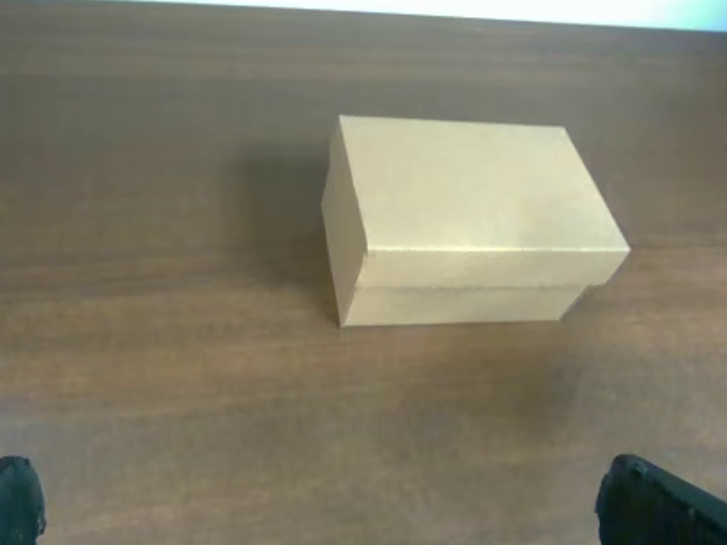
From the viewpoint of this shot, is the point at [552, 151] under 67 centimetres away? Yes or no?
Yes.

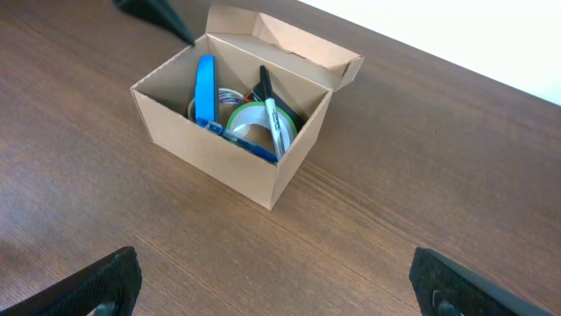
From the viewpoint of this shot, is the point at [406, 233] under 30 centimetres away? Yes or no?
No.

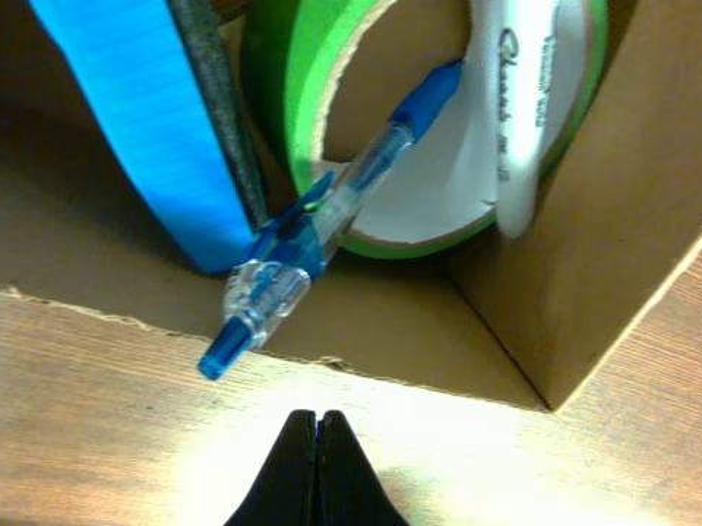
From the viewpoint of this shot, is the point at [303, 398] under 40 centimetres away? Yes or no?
Yes.

